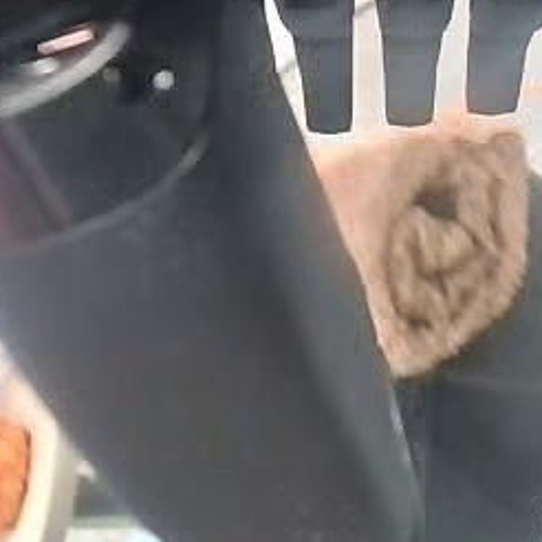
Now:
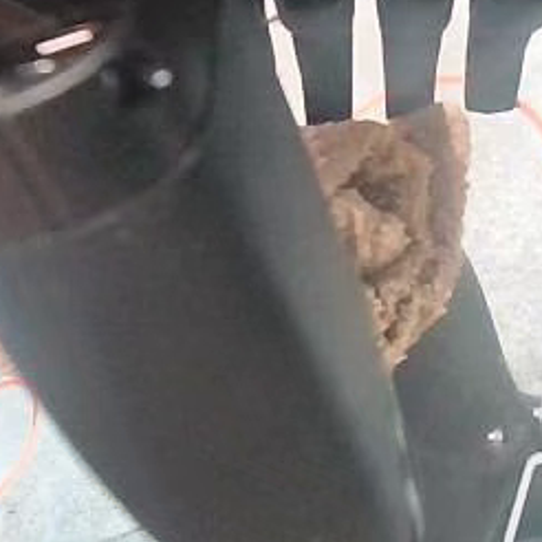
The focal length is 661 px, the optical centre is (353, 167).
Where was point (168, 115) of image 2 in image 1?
on the gripper
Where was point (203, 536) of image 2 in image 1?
on the gripper
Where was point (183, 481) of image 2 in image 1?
on the gripper
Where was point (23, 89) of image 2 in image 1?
on the gripper
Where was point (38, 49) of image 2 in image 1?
on the gripper
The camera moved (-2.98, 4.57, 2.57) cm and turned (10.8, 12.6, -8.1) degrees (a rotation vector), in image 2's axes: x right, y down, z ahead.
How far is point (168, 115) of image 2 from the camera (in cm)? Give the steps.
In image 1: it moves with the camera, so can't triangulate
Depth by eye ~ 5.3 cm
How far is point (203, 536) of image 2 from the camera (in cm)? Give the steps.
In image 1: it moves with the camera, so can't triangulate
Depth by eye ~ 7.3 cm
